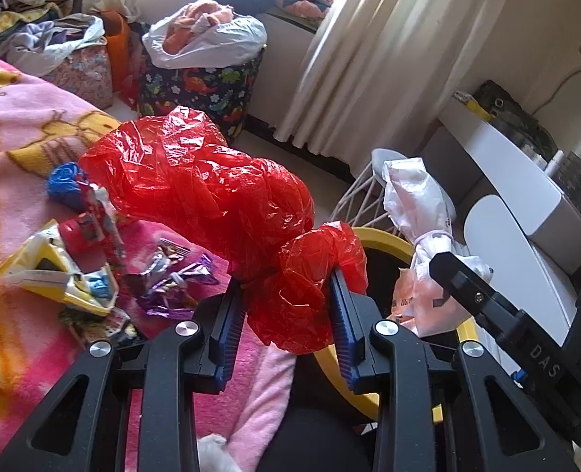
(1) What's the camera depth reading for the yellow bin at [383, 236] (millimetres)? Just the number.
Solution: 405
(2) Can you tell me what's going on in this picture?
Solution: A black gripper holds a crinkled red wrapper or bag above a cluttered room, with more shiny wrappers on a colorful pink cloth to the left and a yellow-rimmed bin to the right.
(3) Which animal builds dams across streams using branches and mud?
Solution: The beaver
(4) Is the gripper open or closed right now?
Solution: It looks partly closed, with its fingers around a crinkled red item.
